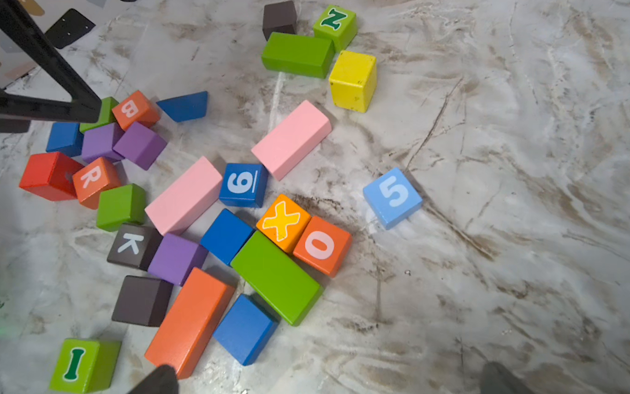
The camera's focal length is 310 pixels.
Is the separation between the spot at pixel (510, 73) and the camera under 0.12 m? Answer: No
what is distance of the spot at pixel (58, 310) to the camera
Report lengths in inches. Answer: About 9.7 in
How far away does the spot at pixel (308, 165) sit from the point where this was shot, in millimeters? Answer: About 248 mm
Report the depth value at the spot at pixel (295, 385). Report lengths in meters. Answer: About 0.191 m
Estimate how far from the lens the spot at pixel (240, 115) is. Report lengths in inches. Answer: About 11.1 in
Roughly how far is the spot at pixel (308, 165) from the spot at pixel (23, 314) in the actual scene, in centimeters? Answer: About 24.5 cm
